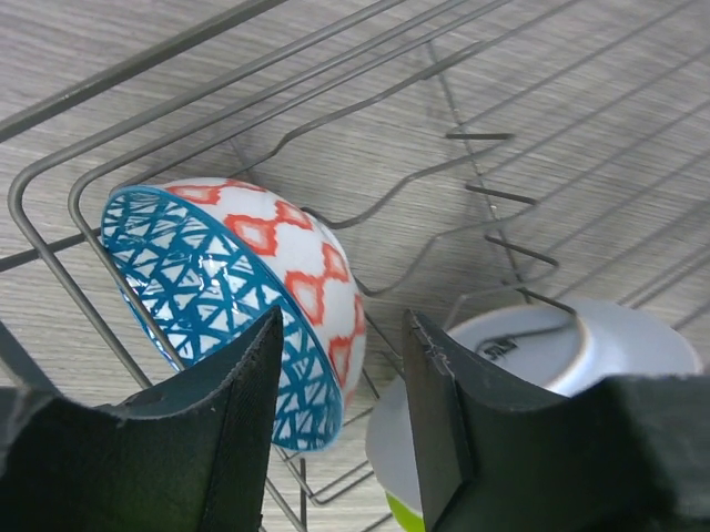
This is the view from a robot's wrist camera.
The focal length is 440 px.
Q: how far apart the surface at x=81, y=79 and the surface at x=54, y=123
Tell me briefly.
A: Around 2.4 cm, point to point.
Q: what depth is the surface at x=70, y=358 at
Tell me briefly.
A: Somewhere near 22.2 cm.
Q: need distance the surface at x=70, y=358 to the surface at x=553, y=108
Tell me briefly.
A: Around 30.5 cm.
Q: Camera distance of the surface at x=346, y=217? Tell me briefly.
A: Roughly 24.3 cm from the viewpoint.
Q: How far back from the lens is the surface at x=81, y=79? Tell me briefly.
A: I'd estimate 19.6 cm.
